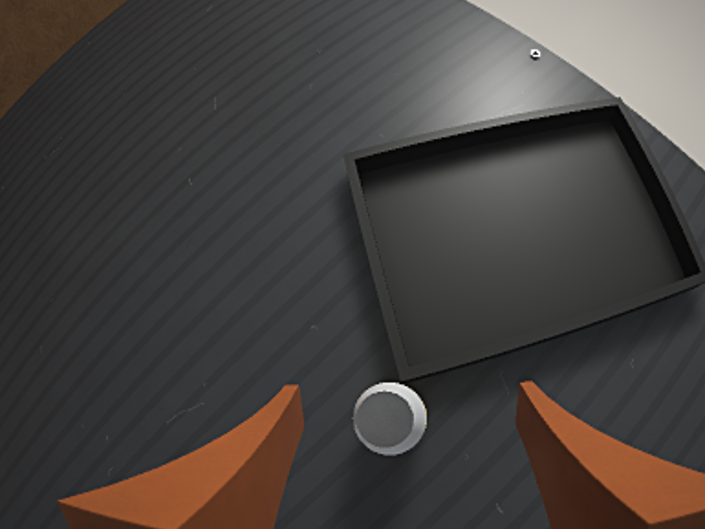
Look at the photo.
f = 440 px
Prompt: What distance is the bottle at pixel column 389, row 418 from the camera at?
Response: about 220 millimeters

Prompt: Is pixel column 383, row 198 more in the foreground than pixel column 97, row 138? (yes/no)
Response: yes

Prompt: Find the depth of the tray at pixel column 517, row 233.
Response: about 332 millimeters

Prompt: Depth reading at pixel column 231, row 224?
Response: about 381 millimeters

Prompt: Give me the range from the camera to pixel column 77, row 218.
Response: about 420 millimeters

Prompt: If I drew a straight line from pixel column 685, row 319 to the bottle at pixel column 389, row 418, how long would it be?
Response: about 262 millimeters

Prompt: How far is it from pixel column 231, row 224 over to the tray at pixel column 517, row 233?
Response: about 241 millimeters

